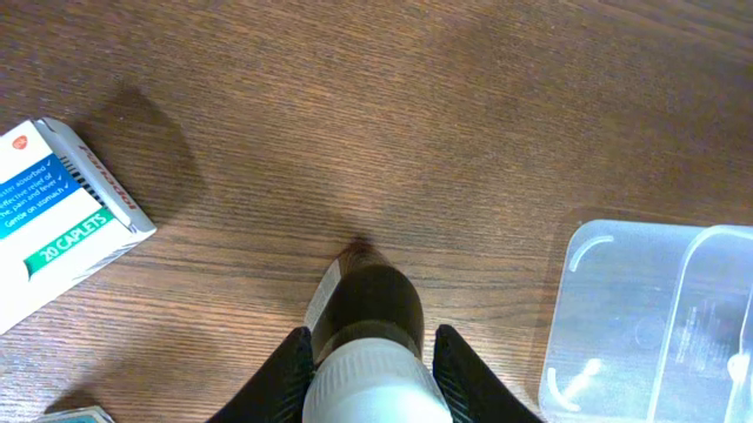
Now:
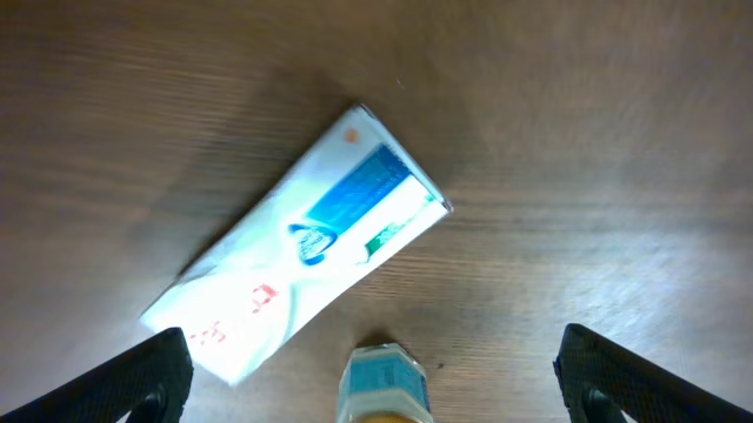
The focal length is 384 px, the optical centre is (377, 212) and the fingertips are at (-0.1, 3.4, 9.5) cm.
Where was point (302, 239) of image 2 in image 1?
out of view
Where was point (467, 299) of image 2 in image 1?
[189, 350]
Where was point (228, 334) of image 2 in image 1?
out of view
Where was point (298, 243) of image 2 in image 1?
out of view
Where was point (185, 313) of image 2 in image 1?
out of view
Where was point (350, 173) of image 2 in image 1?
[12, 179]
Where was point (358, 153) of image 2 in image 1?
[26, 160]
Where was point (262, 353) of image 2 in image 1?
out of view
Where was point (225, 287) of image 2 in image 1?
out of view
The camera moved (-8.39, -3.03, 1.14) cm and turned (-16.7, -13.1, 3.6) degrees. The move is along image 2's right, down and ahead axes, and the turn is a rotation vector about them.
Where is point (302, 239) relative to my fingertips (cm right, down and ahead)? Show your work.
Same point in image 1: out of view, so can't triangulate
Estimated depth ≈ 14.2 cm
Right of the camera = (x − centre x) × depth ÷ focal length = (302 − 377) × 14.2 ÷ 384 = -2.8 cm
Down from the camera = (y − centre y) × depth ÷ focal length = (239 − 212) × 14.2 ÷ 384 = 1.0 cm
From the fingertips = (right, down, depth) − fingertips = (-2.8, 1.0, 14.2) − (-0.1, 3.4, 9.5) = (-2.7, -2.4, 4.7) cm
Between the fingers? no
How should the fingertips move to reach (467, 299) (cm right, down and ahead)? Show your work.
Same point in image 1: (189, 350)
Lens distortion: small
With the camera's turn undone = (189, 350) rotated by (16.7, 13.1, -3.6) degrees = (301, 234)
Parallax in x = 301 − 467 = -166 px
Pixels from centre = 301 − 377 = -76 px
Depth = (focal length × move right − pixels from centre × move ahead) ÷ parallax = (384 × (-8.39) − (-76) × 1.14) ÷ (-166) = (-3221.76 − (-86.64)) ÷ (-166) = -3135.12 ÷ (-166) = 18.9 cm
Right of the camera = (x − centre x) × depth ÷ focal length = (467 − 377) × 18.9 ÷ 384 = 4.4 cm
Down from the camera = (y − centre y) × depth ÷ focal length = (299 − 212) × 18.9 ÷ 384 = 4.3 cm
From the fingertips = (right, down, depth) − fingertips = (4.4, 4.3, 18.9) − (-0.1, 3.4, 9.5) = (4.5, 0.9, 9.4) cm
Between the fingers? no
